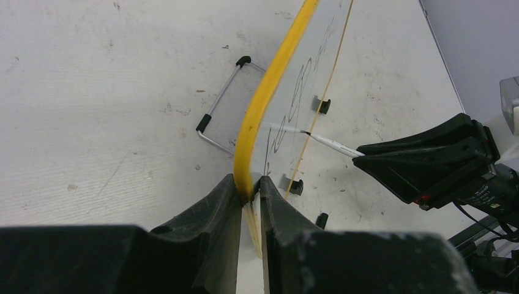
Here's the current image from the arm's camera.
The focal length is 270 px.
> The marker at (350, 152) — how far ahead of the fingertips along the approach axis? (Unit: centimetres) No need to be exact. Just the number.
13
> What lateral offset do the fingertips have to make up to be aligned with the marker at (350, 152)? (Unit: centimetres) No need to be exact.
right by 12
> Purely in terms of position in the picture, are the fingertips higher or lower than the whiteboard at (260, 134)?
Lower.
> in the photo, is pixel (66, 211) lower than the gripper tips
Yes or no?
Yes.
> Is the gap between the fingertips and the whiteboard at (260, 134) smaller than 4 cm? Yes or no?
No.
